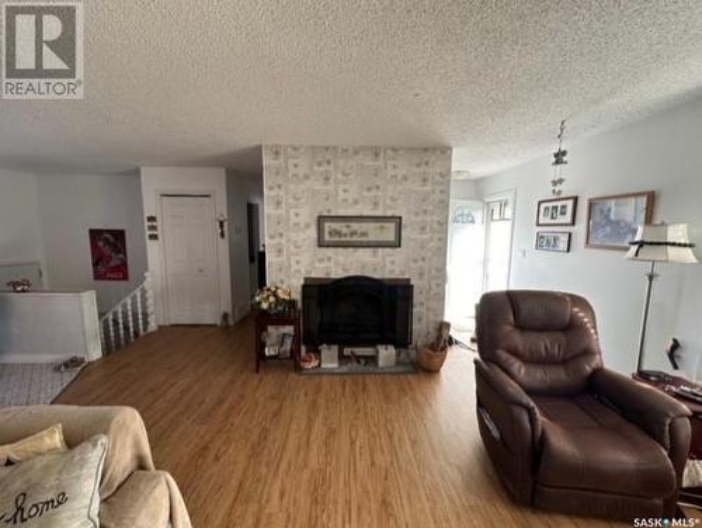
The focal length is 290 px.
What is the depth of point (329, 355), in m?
3.255
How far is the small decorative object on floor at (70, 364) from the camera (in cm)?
322.1
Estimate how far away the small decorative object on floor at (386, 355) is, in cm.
325.8
